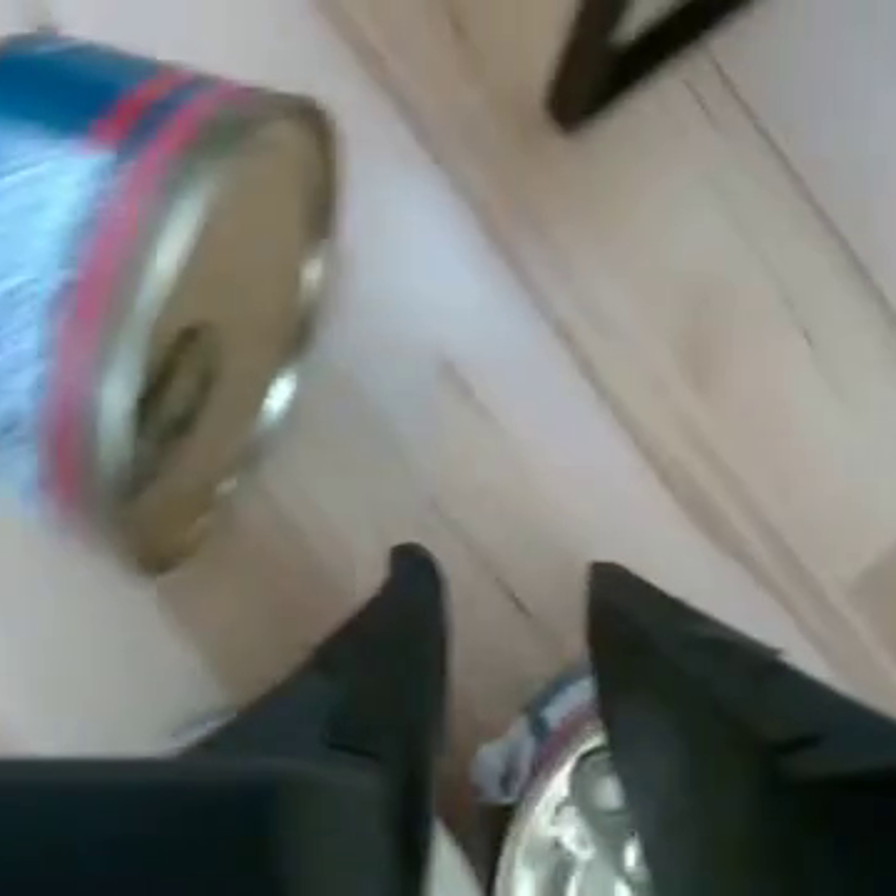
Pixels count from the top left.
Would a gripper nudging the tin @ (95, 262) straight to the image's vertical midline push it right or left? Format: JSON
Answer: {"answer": "right"}
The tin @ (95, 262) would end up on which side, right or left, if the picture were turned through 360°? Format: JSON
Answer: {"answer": "left"}
